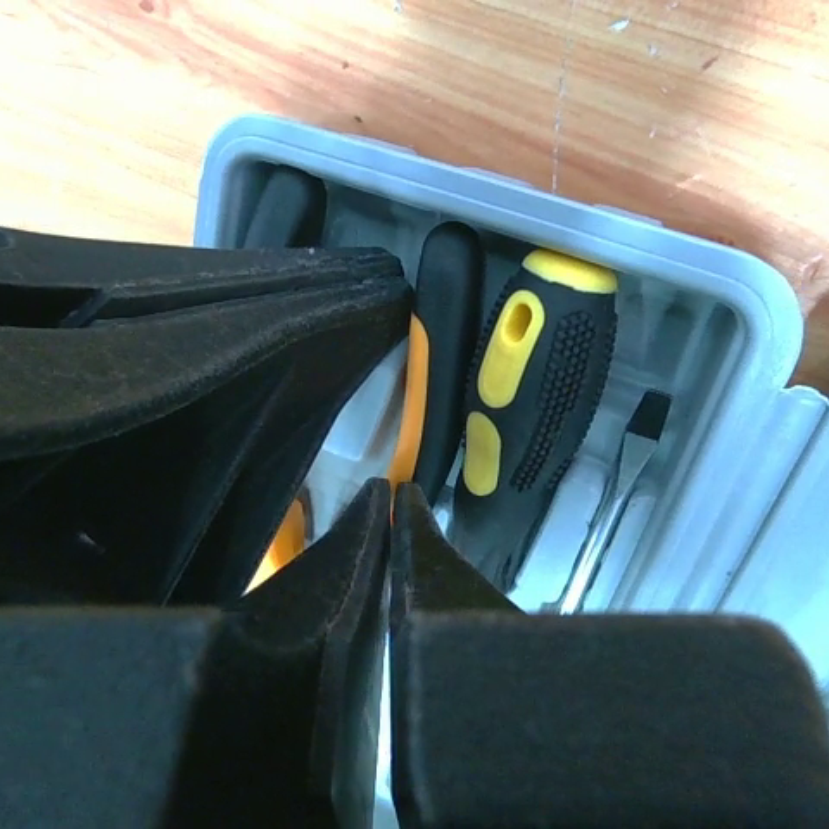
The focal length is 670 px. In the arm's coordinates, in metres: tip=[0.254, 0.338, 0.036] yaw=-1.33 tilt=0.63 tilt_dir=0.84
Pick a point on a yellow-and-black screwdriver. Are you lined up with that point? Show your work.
Yellow-and-black screwdriver: at (544, 346)
Spot straight below the gripper: (425, 465)
Gap right in the picture ≈ 0.032 m
Gap up in the picture ≈ 0.039 m
Picture right, in the arm's axes = (cos(yaw), sin(yaw)) = (cos(-1.33), sin(-1.33)) = (0.238, -0.971)
Picture up, in the arm's axes = (-sin(yaw), cos(yaw)) = (0.971, 0.238)
Move = gap right × picture right + gap up × picture up = 0.032 × (0.238, -0.971) + 0.039 × (0.971, 0.238) = (0.045, -0.022) m
Target = tip + move = (0.254, 0.338) + (0.045, -0.022) = (0.299, 0.316) m
Distance to move = √(0.045² + (-0.022)²) = 0.050 m
Lined up (within 0.02 m)? 0.050 ≥ 0.02, so no
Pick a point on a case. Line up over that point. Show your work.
Case: at (791, 505)
Spot straight below the gripper: (425, 465)
Gap right in the picture ≈ 0.078 m
Gap up in the picture ≈ 0.011 m, ignoring height (the point only appears below the landing spot because of the viewpoint)
Picture right, in the arm's axes = (cos(yaw), sin(yaw)) = (cos(-1.33), sin(-1.33)) = (0.238, -0.971)
Picture up, in the arm's axes = (-sin(yaw), cos(yaw)) = (0.971, 0.238)
Move = gap right × picture right + gap up × picture up = 0.078 × (0.238, -0.971) + 0.011 × (0.971, 0.238) = (0.029, -0.073) m
Target = tip + move = (0.254, 0.338) + (0.029, -0.073) = (0.283, 0.265) m
Distance to move = √(0.029² + (-0.073)²) = 0.079 m
Lined up already (within 0.02 m)? 0.079 ≥ 0.02, so no
